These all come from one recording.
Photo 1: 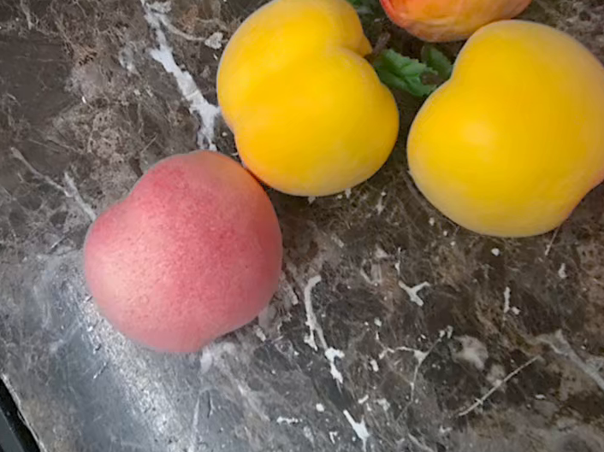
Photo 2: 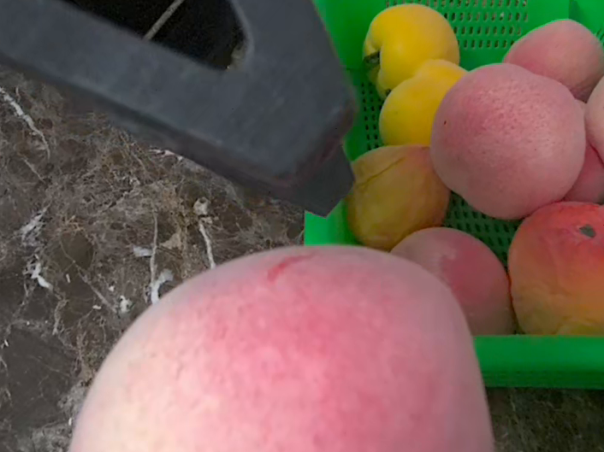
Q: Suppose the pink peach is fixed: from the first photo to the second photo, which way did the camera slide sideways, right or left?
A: left
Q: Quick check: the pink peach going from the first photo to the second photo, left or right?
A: right
